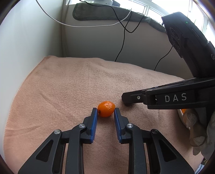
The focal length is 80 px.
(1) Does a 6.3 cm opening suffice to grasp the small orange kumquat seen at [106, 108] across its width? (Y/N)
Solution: Y
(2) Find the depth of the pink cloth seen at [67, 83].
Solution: That's 15 cm.
